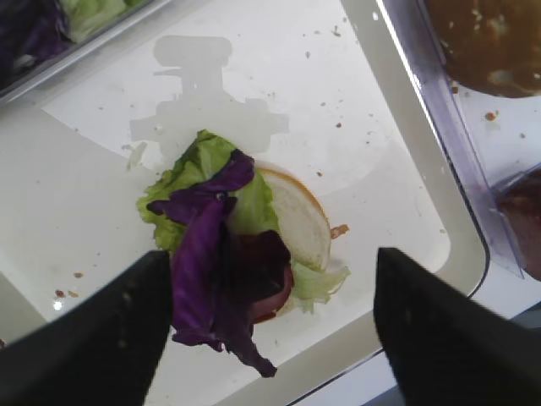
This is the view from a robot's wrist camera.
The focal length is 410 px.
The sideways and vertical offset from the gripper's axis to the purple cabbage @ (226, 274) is 2.1 cm to the left and 3.6 cm down.
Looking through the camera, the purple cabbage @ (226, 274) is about 18.6 cm away.
